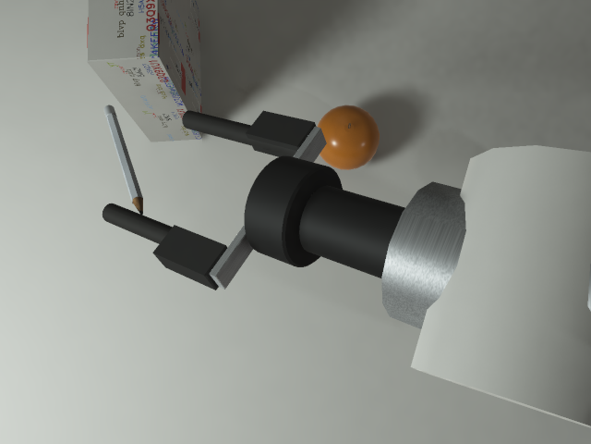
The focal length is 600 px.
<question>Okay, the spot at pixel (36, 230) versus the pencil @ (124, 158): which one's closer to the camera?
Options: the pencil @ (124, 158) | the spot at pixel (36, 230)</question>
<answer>the pencil @ (124, 158)</answer>
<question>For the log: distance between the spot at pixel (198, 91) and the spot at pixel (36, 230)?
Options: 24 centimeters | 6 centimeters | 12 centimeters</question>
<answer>24 centimeters</answer>
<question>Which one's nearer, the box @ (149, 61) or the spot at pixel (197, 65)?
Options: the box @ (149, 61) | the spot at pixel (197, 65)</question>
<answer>the box @ (149, 61)</answer>
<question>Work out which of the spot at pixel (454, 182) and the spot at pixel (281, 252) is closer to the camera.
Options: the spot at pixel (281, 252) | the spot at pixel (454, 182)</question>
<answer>the spot at pixel (281, 252)</answer>
